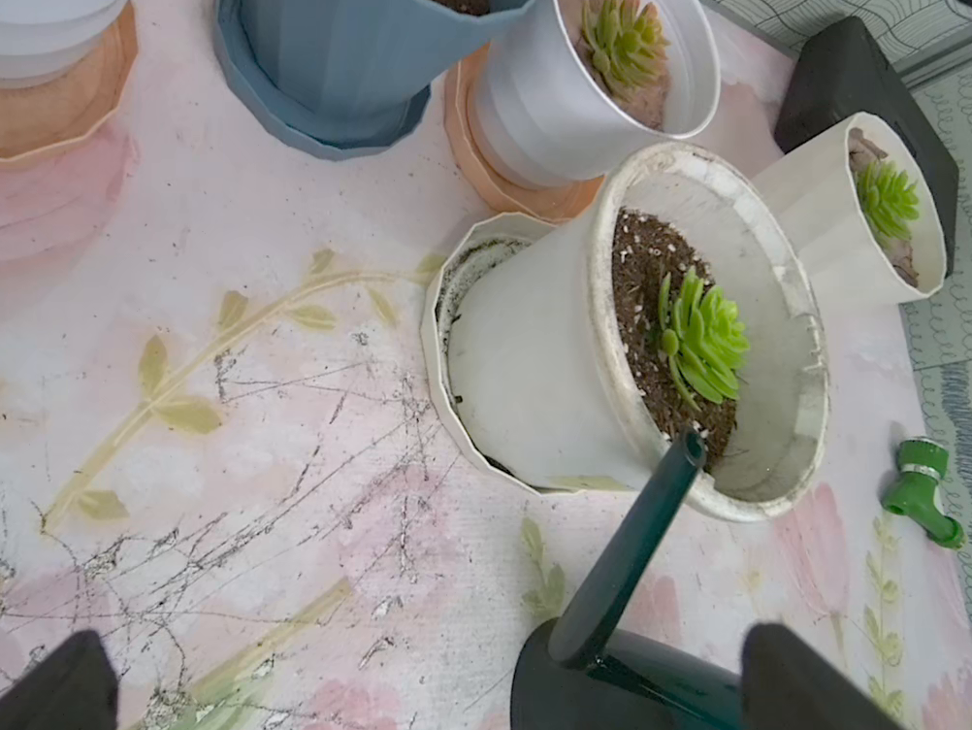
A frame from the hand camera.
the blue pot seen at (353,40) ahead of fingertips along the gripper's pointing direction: 255 mm
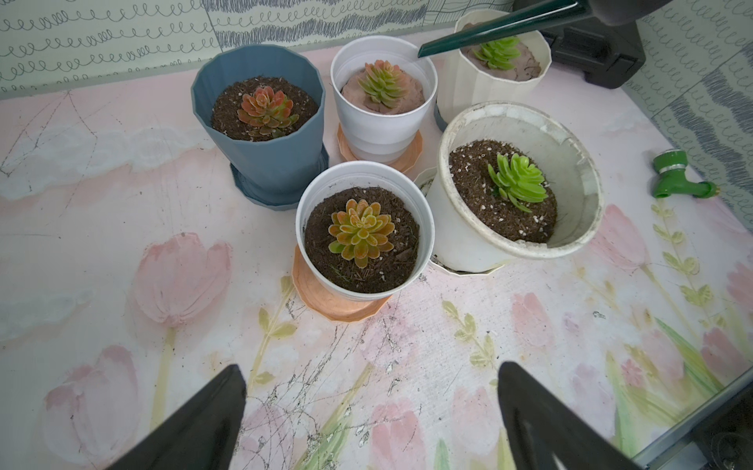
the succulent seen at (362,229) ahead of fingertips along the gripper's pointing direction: 156 mm
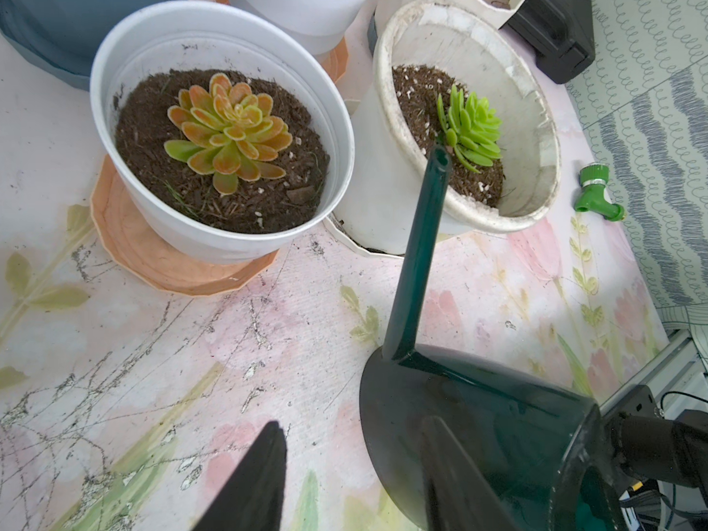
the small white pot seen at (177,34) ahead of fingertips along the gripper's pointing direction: 147 mm
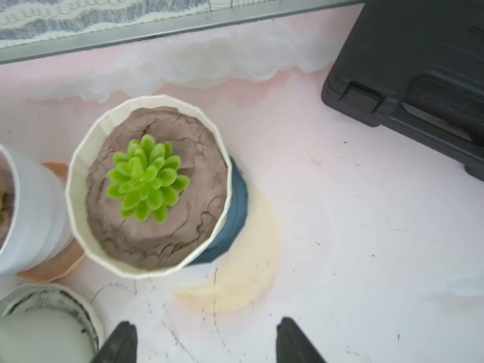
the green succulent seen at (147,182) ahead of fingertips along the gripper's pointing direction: 133 mm
